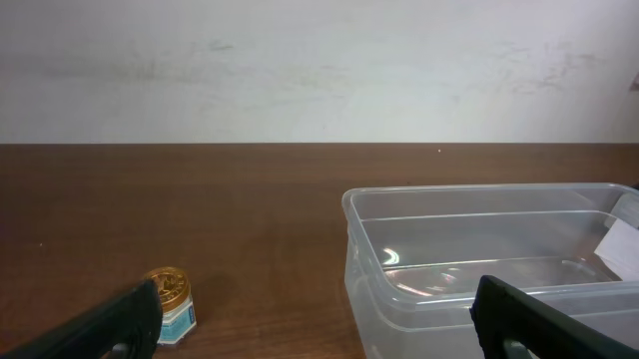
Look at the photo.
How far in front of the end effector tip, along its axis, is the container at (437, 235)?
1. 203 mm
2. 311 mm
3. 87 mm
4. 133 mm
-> 1.
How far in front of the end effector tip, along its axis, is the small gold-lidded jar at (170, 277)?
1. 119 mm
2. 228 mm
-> 1.
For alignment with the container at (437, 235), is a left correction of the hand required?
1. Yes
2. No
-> 2.
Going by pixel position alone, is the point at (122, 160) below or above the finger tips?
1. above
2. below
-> 1.
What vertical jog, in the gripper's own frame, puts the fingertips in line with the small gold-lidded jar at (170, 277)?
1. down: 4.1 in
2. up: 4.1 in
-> 1.
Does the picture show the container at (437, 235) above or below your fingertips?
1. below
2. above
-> 2.
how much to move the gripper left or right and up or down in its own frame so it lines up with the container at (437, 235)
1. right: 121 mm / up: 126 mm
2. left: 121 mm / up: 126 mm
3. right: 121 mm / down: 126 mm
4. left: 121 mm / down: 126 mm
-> 3.
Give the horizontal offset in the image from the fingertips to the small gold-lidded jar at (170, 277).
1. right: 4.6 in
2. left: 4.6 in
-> 2.
